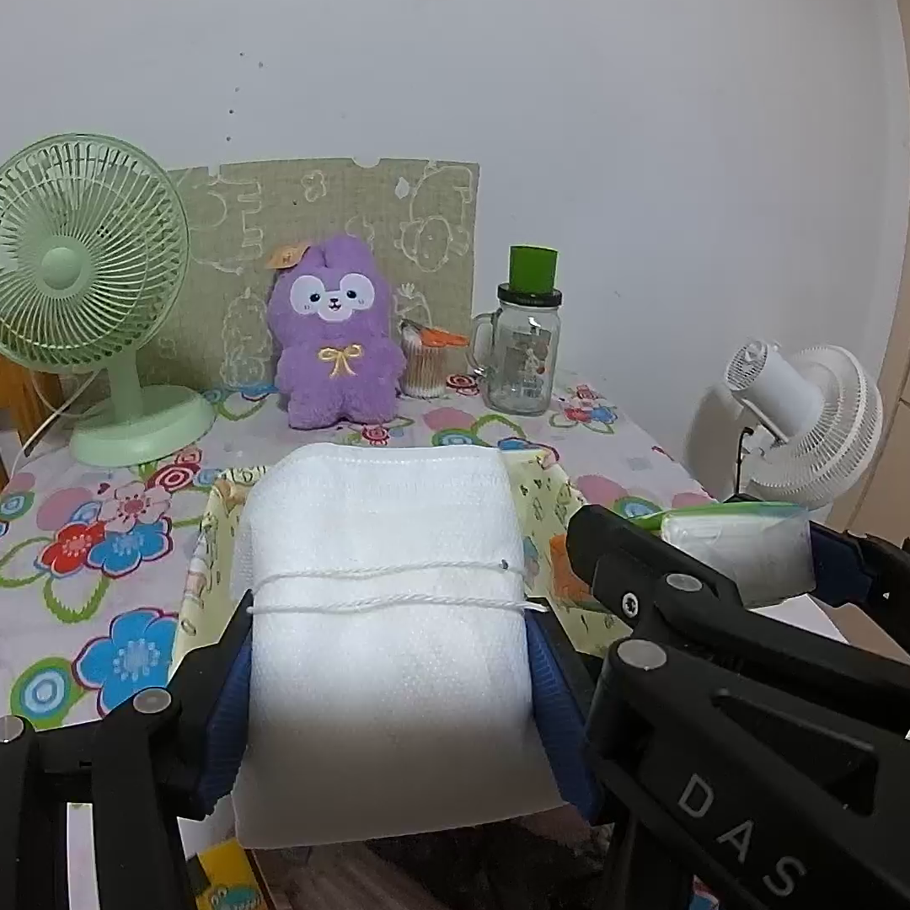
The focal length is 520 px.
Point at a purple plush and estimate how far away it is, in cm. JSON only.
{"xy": [343, 364], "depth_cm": 52.2}
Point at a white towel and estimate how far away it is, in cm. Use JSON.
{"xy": [394, 718], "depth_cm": 8.7}
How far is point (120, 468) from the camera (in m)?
0.470
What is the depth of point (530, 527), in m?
0.308
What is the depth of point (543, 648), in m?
0.091
